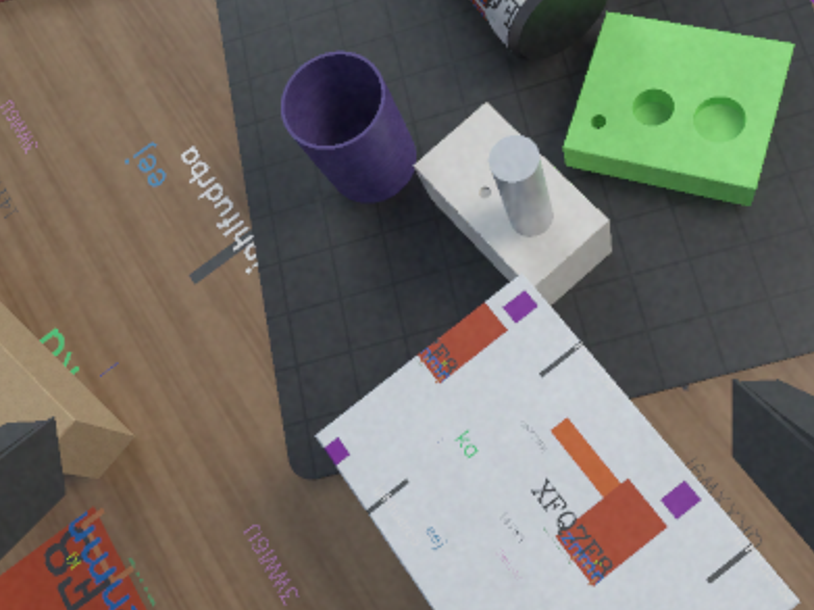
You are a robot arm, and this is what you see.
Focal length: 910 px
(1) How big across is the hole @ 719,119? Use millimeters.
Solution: ~26 millimetres
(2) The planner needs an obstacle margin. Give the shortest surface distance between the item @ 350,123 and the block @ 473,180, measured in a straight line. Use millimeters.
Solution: ~17 millimetres
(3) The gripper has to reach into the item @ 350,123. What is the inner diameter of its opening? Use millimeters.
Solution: ~51 millimetres
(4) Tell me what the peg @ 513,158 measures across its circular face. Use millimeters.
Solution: ~22 millimetres
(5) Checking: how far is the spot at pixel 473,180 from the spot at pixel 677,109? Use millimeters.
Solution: ~114 millimetres
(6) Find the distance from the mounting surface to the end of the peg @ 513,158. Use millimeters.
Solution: ~67 millimetres
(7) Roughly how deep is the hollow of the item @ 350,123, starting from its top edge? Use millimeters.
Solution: ~70 millimetres
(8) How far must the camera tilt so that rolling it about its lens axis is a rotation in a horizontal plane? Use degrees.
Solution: ~21 deg
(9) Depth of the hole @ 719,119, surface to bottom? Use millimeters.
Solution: ~9 millimetres
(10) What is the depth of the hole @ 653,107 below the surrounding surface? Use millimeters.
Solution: ~14 millimetres
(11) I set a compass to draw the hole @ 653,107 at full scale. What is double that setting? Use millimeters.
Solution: ~22 millimetres
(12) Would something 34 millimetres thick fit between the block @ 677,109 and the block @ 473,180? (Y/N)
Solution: N
